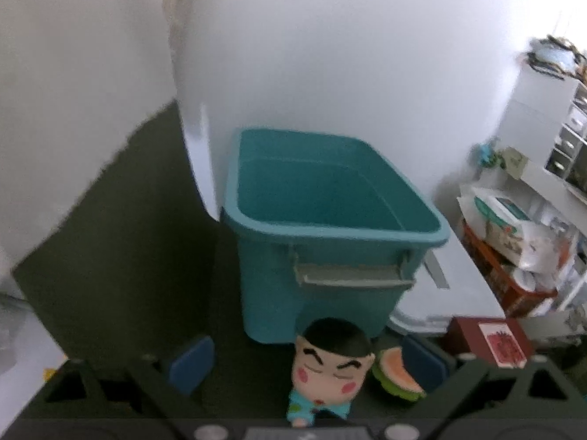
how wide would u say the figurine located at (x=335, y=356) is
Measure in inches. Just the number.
2.1
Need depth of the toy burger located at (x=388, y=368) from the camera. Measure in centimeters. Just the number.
27.8
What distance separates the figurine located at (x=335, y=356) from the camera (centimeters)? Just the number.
21.8
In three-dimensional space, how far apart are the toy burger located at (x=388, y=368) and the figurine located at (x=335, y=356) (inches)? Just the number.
3.4
